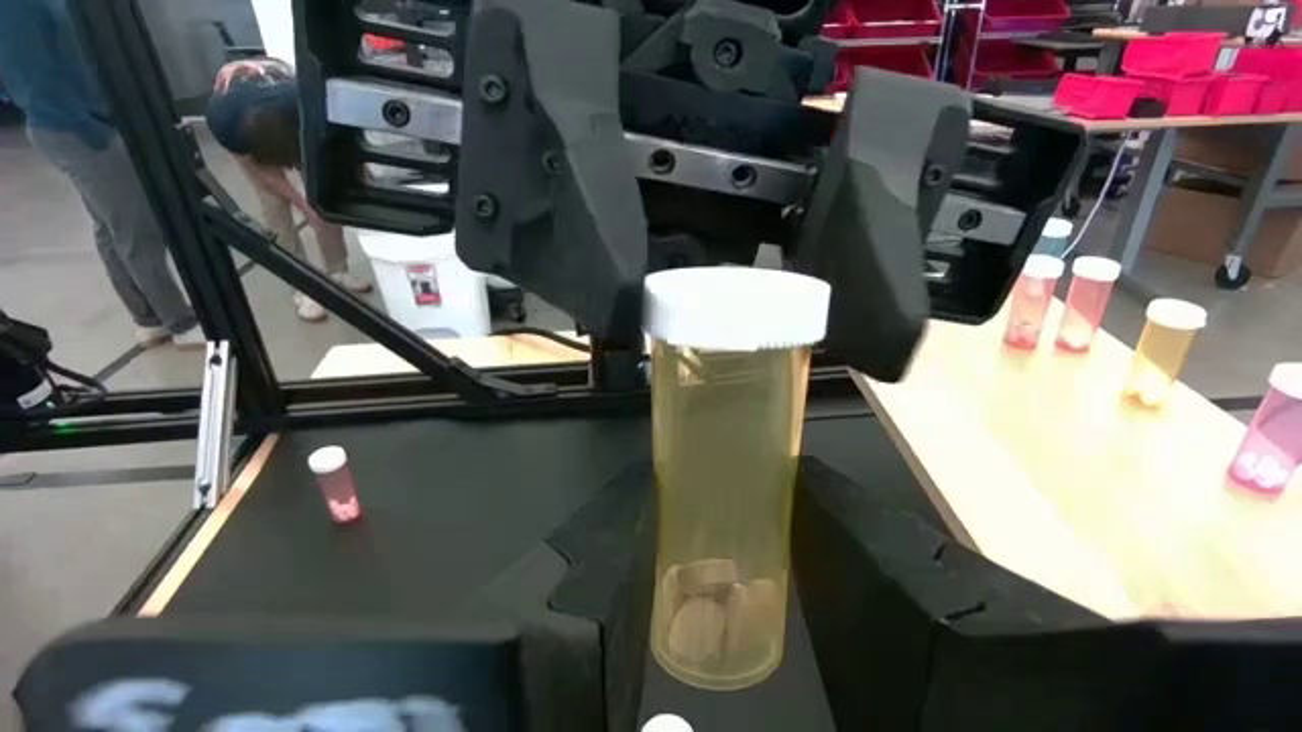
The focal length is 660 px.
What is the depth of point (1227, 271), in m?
2.832
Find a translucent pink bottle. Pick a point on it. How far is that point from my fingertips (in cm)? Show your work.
Where the fingertips would meet: at (717, 481), depth ≈ 10.9 cm
Translucent pink bottle: at (1095, 273), depth ≈ 42.9 cm
Forward = object depth - fingertip depth = 42.9 - 10.9 = 32.0 cm
Right of the fingertips ≈ 28.1 cm
Down from the fingertips ≈ -8.2 cm
Straight-line distance = √(forward² + right² + down²) = √(32.0² + 28.1² + (-8.2)²) = 43.4 cm
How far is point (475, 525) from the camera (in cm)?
53.3
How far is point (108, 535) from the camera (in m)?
1.744
